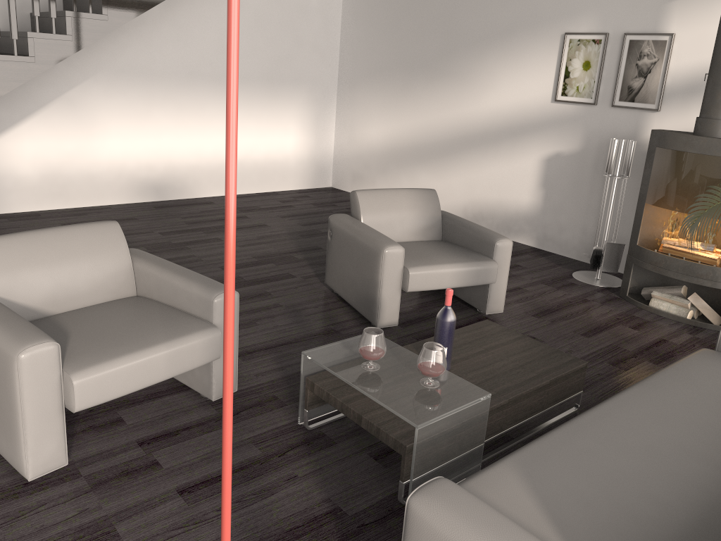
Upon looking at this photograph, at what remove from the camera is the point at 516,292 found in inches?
181

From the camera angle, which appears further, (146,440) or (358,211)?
(358,211)

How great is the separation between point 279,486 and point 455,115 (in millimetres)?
4853

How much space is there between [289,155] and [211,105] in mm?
1197

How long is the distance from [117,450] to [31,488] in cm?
33

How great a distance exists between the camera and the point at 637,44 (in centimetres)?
492

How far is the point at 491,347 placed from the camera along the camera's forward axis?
3014 millimetres

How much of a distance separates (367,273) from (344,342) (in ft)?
3.47

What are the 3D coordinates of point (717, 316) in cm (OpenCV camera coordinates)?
(239, 47, 418)

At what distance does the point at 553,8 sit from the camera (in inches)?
214

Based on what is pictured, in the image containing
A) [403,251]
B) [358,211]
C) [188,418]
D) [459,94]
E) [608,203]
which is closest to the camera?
[188,418]

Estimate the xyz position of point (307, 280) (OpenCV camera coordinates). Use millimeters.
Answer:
(-386, 245, 4536)

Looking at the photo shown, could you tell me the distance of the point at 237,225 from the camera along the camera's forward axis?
5884mm

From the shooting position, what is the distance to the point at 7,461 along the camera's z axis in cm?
226

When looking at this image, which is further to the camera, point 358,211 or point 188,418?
point 358,211

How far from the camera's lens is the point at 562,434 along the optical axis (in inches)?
78.4

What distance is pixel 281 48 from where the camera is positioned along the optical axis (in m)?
7.16

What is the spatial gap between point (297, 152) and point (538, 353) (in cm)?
521

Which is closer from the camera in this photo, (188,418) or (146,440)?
(146,440)

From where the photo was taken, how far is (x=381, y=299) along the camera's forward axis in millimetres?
3645

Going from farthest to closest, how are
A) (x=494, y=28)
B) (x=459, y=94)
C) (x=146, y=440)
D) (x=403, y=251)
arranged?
1. (x=459, y=94)
2. (x=494, y=28)
3. (x=403, y=251)
4. (x=146, y=440)

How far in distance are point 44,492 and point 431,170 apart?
17.2 ft

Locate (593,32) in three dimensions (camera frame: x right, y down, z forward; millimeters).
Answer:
(1943, -1783, 5193)
